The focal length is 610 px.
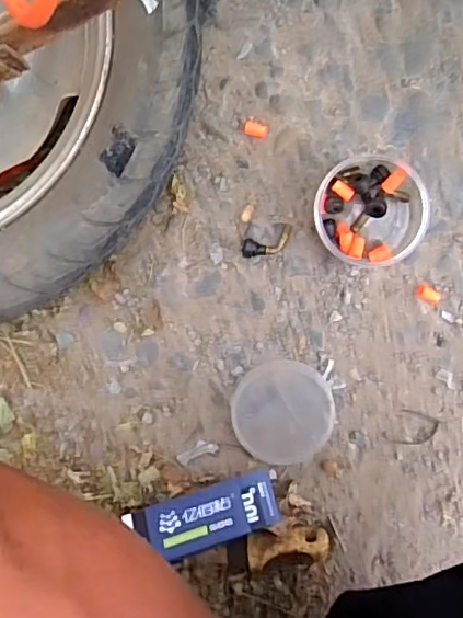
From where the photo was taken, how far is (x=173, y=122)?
0.42 meters

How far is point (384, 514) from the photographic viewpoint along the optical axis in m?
0.52

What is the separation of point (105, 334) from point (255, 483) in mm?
169

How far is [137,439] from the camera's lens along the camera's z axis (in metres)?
0.53

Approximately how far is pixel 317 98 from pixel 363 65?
0.148 ft

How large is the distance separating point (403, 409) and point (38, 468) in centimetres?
30.4

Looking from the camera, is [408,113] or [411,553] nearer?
[408,113]

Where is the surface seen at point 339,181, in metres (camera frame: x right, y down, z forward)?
(0.084, -0.099, 0.466)

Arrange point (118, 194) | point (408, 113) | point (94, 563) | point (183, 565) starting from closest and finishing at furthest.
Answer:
1. point (94, 563)
2. point (118, 194)
3. point (408, 113)
4. point (183, 565)

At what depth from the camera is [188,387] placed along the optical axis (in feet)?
1.69

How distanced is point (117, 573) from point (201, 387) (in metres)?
0.31

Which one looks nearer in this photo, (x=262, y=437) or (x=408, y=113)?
(x=408, y=113)

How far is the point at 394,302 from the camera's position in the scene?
0.49 metres

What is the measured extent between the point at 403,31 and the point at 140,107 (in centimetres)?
22.4

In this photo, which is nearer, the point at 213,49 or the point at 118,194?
the point at 118,194

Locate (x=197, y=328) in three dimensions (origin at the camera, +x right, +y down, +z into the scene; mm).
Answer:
(-27, 15, 508)

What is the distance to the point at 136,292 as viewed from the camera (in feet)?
1.67

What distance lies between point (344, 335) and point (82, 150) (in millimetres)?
248

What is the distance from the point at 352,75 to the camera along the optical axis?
473 mm

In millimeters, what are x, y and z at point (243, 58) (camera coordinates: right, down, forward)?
(9, -204, 485)

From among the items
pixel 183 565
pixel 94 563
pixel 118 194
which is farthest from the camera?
pixel 183 565

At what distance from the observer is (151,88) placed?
15.90 inches

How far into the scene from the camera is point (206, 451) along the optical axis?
1.718ft
